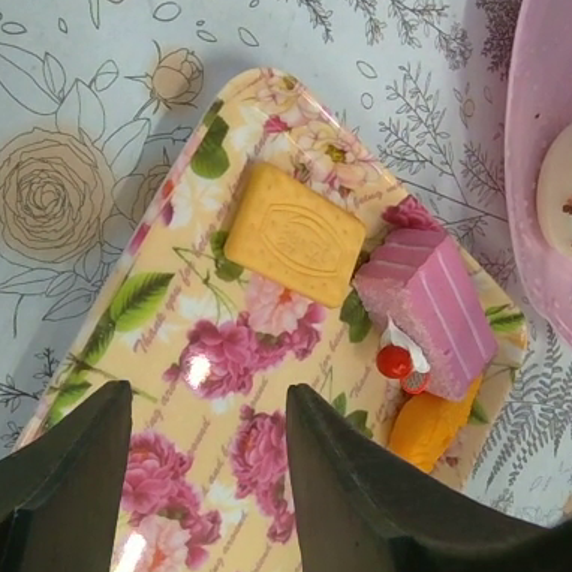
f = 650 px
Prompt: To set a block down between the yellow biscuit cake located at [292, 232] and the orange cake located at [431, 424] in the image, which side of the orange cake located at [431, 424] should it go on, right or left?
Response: left

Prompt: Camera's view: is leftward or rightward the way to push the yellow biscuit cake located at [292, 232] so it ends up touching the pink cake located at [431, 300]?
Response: rightward

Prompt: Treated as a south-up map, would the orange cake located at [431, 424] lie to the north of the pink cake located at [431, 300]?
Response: yes

